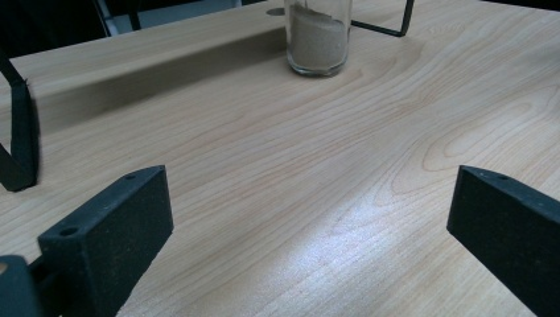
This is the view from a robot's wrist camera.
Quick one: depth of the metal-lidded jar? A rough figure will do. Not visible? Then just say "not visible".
not visible
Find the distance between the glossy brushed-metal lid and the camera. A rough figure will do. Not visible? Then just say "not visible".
not visible
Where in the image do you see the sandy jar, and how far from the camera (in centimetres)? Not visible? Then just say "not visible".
(318,40), 23 centimeters
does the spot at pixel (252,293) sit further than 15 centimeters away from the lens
no
